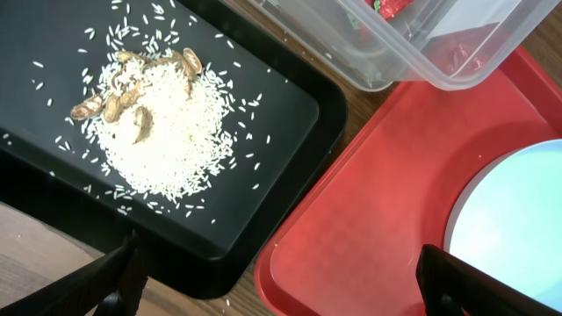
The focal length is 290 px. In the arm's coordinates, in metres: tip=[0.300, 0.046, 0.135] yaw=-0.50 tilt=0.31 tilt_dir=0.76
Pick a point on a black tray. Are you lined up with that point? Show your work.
Black tray: pixel (202, 251)
Spot straight below the gripper: (263, 171)
Error right in the image: about -0.052 m
Error up in the image: about -0.070 m
Image right, in the arm's axes = (cos(yaw), sin(yaw)) = (cos(-0.50), sin(-0.50)) = (0.878, -0.479)
Image up, in the arm's axes = (-sin(yaw), cos(yaw)) = (0.479, 0.878)
Move = error right * image right + error up * image up = -0.052 * (0.878, -0.479) + (-0.070) * (0.479, 0.878) = (-0.079, -0.037) m
New position = tip + move = (0.300, 0.046) + (-0.079, -0.037) = (0.221, 0.009) m
Distance to move = sqrt((-0.079)^2 + (-0.037)^2) = 0.087 m
Lined up (within 0.02 m)? 0.087 >= 0.02, so no
